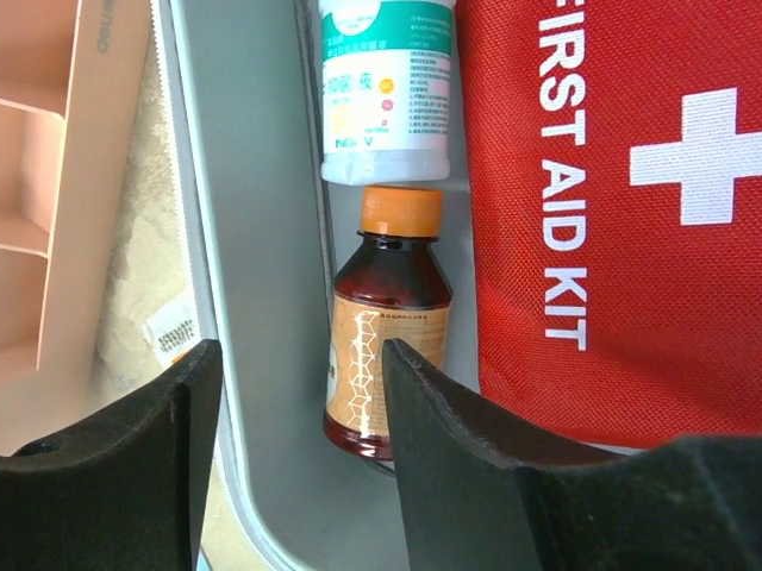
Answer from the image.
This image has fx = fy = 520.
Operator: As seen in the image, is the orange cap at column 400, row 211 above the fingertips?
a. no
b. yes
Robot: b
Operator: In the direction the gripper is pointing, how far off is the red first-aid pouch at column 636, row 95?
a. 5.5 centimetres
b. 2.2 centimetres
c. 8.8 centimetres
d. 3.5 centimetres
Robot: a
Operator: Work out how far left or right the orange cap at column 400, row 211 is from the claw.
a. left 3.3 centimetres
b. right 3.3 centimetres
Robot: b
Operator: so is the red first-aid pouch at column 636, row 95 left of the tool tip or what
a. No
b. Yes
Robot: a
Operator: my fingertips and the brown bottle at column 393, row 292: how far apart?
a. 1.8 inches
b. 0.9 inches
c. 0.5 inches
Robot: a
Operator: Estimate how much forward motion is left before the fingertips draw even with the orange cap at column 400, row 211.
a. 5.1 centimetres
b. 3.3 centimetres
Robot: a
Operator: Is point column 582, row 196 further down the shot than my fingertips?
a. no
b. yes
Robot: a
